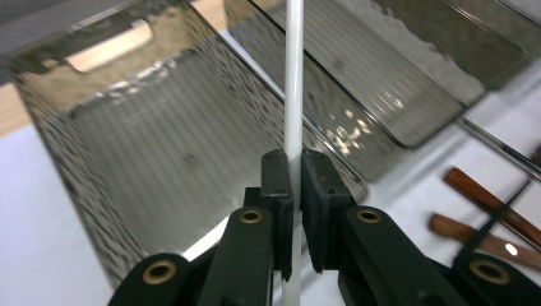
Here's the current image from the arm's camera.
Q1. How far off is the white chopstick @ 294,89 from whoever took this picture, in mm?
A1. 90

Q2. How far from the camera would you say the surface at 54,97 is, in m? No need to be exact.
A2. 0.27

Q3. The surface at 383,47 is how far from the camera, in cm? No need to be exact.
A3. 33

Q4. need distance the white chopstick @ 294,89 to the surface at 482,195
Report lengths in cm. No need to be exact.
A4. 24

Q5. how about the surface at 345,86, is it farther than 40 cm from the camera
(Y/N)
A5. N.

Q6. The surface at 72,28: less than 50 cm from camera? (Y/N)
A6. Y.

